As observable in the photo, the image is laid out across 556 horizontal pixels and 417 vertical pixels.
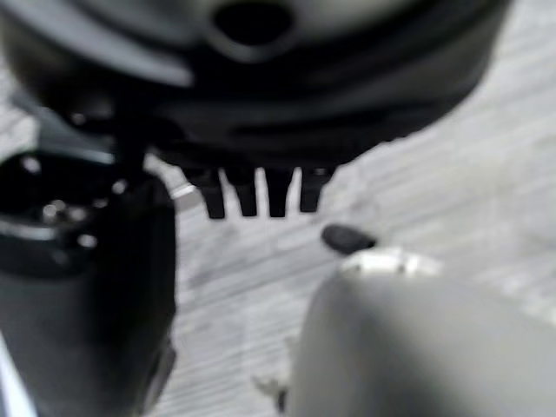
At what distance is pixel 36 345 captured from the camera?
2.78 inches

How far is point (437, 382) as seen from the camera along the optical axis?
108mm

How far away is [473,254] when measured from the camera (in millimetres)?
605

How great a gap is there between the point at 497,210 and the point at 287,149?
739mm

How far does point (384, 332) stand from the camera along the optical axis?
13.8cm

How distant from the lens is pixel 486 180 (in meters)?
0.608

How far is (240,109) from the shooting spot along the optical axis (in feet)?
0.162

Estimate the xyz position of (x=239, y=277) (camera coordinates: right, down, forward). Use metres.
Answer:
(-0.101, 0.163, 0.711)

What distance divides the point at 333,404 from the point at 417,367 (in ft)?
0.139

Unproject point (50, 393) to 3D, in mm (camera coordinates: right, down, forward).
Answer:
(-71, 56, 82)

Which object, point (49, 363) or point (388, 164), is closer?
point (49, 363)

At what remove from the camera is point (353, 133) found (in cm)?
5.9

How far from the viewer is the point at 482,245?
1.978 ft

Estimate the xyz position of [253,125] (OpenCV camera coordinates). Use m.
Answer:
(-0.005, -0.018, 0.052)

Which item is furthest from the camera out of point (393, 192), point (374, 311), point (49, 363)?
point (393, 192)

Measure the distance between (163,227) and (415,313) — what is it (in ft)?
0.461

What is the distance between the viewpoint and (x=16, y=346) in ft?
0.231

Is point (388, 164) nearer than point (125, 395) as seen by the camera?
No

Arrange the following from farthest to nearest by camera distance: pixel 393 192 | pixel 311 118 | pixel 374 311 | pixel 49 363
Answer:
1. pixel 393 192
2. pixel 374 311
3. pixel 49 363
4. pixel 311 118

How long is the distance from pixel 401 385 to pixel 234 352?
0.692 meters

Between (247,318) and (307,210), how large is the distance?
643 mm

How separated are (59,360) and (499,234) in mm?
777
